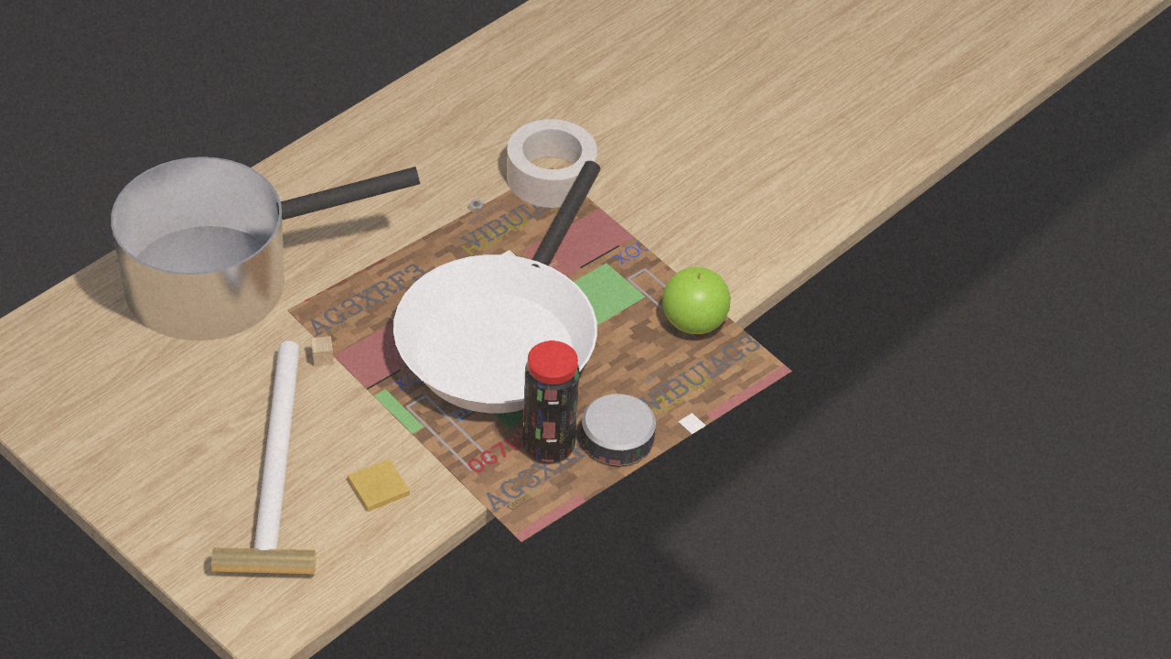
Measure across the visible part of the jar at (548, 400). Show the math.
Physical size ≈ 5.8 cm
Opposite edges: (524, 400), (576, 401)
Apparent size = √((576 − 524)² + (401 − 400)²) = 52 px
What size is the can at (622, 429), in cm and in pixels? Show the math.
Physical size ≈ 8.4 cm
Opposite edges: (581, 429), (655, 429)
Apparent size = 655 − 581 = 74 px
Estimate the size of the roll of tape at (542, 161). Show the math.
Physical size ≈ 12.2 cm
Opposite edges: (516, 195), (573, 124)
Apparent size = √((573 − 516)² + (195 − 124)²) = 91 px
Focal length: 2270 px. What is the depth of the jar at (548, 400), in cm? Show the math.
Distance = focal length × physical size ÷ apparent size = 2270 × 5.8 ÷ 52 = 253.2 cm
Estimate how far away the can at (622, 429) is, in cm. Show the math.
Distance = focal length × physical size ÷ apparent size = 2270 × 8.4 ÷ 74 = 257.7 cm
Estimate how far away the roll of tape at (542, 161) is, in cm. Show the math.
Distance = focal length × physical size ÷ apparent size = 2270 × 12.2 ÷ 91 = 304.3 cm
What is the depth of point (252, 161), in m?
3.999
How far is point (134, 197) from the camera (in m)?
2.729
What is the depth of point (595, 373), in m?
2.687
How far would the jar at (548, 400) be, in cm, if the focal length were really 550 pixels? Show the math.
Distance = focal length × physical size ÷ apparent size = 550 × 5.8 ÷ 52 = 61.3 cm
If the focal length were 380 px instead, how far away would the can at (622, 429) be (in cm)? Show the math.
Distance = focal length × physical size ÷ apparent size = 380 × 8.4 ÷ 74 = 43.1 cm
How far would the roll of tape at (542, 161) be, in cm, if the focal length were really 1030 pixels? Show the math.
Distance = focal length × physical size ÷ apparent size = 1030 × 12.2 ÷ 91 = 138.1 cm
